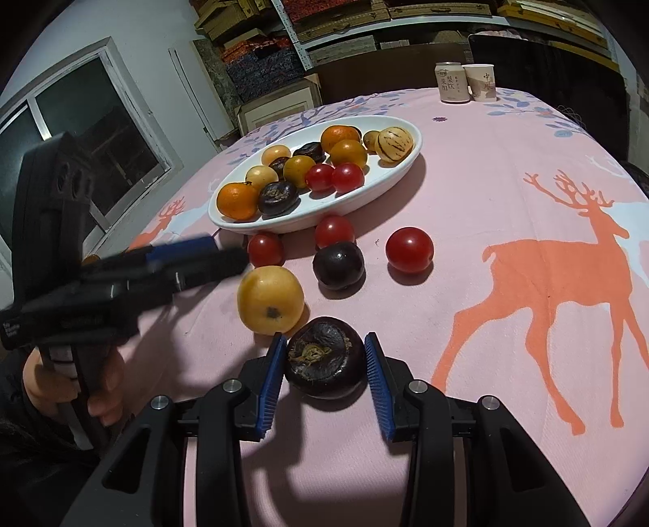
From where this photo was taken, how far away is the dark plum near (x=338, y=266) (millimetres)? 146
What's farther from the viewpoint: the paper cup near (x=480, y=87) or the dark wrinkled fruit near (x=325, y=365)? paper cup
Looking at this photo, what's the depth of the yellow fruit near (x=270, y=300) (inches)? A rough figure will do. 5
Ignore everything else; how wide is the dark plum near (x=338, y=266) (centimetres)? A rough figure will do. 3
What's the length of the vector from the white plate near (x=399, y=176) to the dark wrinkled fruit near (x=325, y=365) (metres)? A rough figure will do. 0.16
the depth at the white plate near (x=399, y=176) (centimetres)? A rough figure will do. 19
